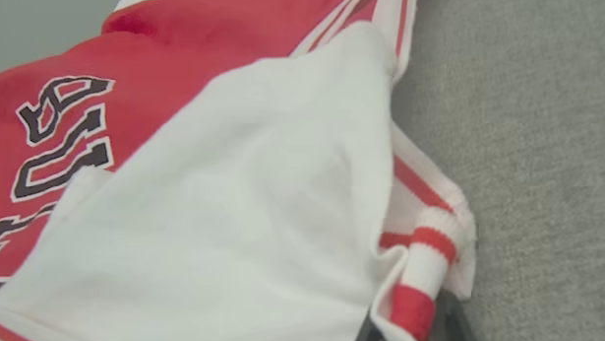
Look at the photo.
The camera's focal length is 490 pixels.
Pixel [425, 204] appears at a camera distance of 4.1 in.
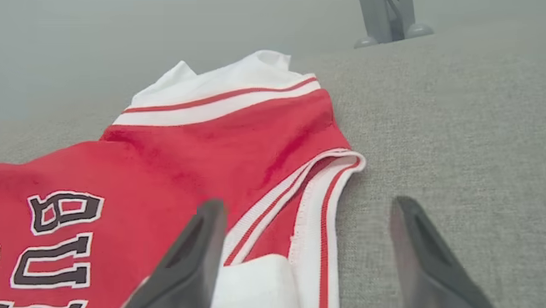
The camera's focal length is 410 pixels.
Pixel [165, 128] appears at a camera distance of 10.3 in.
